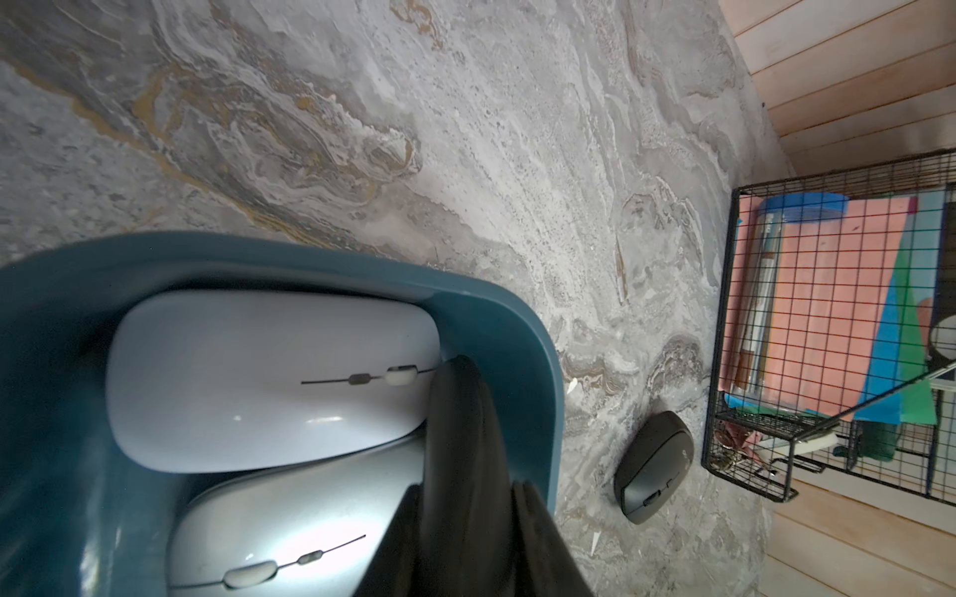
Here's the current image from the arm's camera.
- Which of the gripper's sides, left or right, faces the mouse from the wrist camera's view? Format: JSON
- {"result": "left"}
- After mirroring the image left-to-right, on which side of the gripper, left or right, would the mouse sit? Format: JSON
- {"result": "right"}
